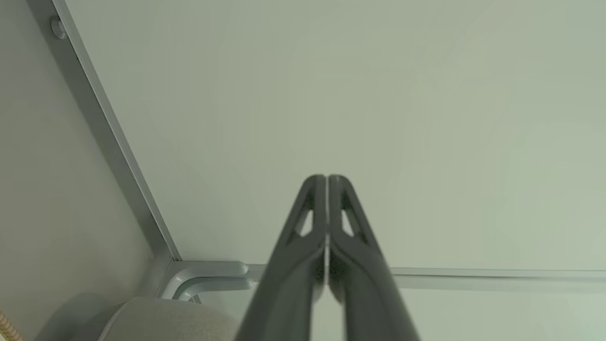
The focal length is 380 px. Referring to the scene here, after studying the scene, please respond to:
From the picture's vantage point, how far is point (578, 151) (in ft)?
2.063

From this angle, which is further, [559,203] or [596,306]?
[596,306]

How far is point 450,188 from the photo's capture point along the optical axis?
2.331 feet

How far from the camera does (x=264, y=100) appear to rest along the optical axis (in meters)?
0.649

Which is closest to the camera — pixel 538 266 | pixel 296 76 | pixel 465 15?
pixel 465 15

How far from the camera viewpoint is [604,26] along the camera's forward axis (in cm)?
51.8

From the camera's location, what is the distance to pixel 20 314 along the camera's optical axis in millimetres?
570

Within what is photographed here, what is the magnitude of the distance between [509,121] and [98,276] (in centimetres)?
81.5

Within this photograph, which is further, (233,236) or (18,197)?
(233,236)

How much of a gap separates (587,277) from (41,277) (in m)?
1.079

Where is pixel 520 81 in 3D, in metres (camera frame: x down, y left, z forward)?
(-0.139, -0.338, 0.578)

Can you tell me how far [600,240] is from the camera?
2.413 ft

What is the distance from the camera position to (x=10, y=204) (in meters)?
0.576

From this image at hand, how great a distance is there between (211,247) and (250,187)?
0.202 m

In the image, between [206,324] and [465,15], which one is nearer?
[465,15]

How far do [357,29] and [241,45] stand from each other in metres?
0.179

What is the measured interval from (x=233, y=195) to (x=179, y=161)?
12.2 centimetres

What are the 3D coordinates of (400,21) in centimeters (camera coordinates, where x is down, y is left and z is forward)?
(-21.6, -14.3, 55.6)

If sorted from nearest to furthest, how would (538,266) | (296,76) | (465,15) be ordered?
(465,15) < (296,76) < (538,266)

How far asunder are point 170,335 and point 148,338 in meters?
0.037

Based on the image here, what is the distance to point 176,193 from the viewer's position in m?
0.778

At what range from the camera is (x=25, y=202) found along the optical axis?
605 millimetres

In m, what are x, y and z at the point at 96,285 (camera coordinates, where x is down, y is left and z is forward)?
(0.225, 0.405, 0.741)
